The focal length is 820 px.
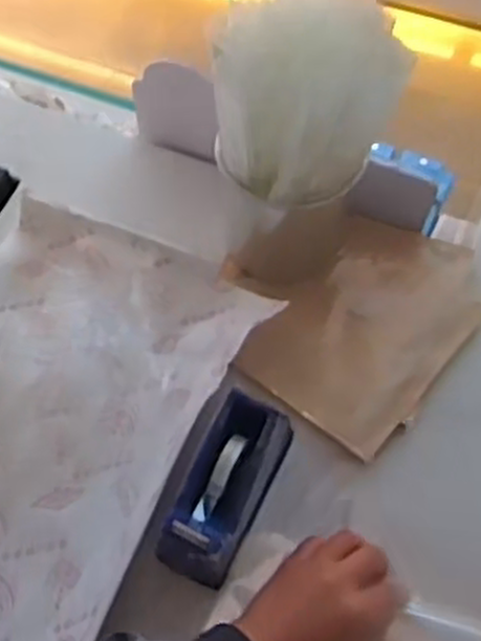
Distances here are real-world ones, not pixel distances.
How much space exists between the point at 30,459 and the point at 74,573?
0.100 metres

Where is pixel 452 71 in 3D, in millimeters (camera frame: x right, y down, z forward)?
(557, -669, 2266)

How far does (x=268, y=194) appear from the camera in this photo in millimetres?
640

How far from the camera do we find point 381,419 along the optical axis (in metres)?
0.695

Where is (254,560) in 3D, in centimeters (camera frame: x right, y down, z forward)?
(0.8, 18.2, 64.7)

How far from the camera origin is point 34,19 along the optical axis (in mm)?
2313

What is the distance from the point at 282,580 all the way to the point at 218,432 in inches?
4.29

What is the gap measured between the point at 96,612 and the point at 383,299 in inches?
14.28

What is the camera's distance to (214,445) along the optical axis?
596 millimetres

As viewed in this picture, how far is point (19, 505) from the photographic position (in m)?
0.651

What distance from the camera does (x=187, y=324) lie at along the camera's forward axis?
724 mm

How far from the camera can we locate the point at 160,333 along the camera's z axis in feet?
2.397

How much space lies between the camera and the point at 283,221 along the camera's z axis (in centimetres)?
69.2

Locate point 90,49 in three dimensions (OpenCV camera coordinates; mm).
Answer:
(-444, -803, 2367)

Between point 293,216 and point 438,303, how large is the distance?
156 millimetres

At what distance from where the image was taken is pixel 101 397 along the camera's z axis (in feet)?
2.260

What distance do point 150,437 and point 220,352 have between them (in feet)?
0.294

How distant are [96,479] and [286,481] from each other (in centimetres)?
15.1
